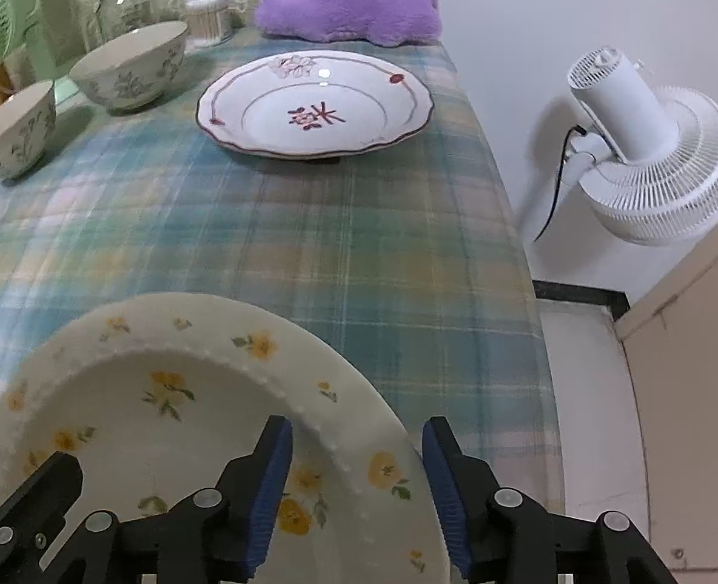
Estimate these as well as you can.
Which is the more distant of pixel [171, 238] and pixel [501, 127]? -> Pixel [501, 127].
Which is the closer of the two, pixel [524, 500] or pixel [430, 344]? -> Pixel [524, 500].
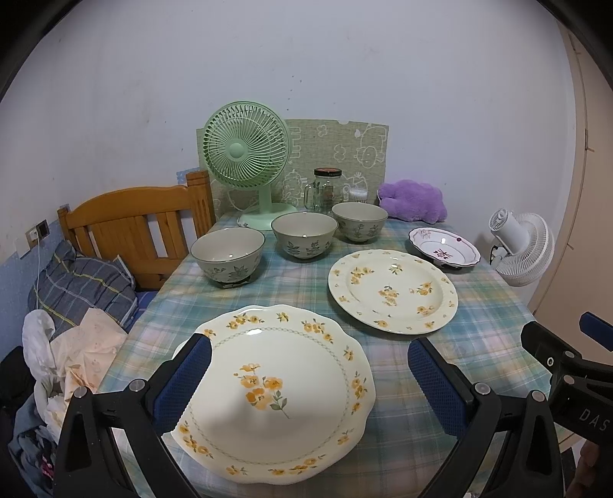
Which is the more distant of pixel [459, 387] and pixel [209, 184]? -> Pixel [209, 184].
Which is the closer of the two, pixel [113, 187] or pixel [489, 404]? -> Pixel [489, 404].
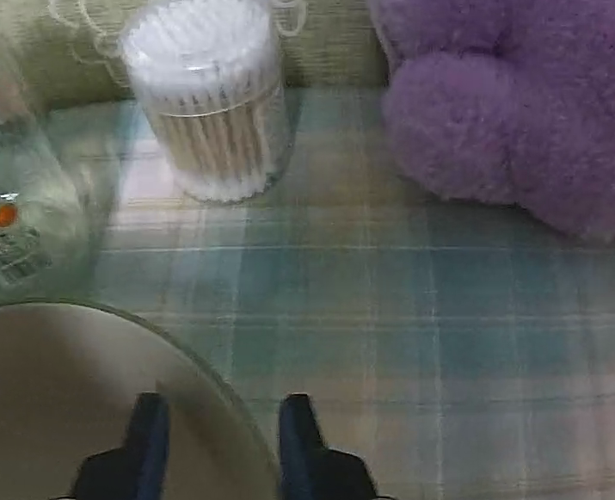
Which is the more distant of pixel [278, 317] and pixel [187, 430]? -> Pixel [278, 317].
